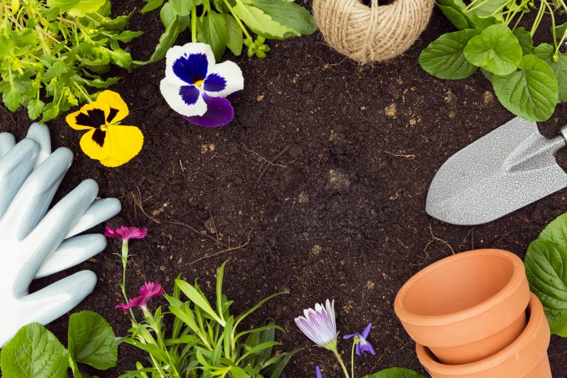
Q1. For my lab report, what is the width of the yellow pansy flower located at x=107, y=130?
(a) 3 cm
(b) 5 cm
(c) 2 cm
(d) 8 cm
A1. (b) 5 cm

Q2. What is the maximum extent of the glove finger located at x=37, y=194?
(a) 8 cm
(b) 4 cm
(c) 2 cm
(d) 17 cm
A2. (a) 8 cm

Q3. teleop here, will the white and purple pansy fit between the pads at 5 cm open?
(a) Yes
(b) No
A3. (b) No

Q4. How far does the yellow pansy flower located at x=107, y=130 sit from the glove finger located at x=37, y=194?
(a) 8 cm
(b) 26 cm
(c) 14 cm
A4. (a) 8 cm

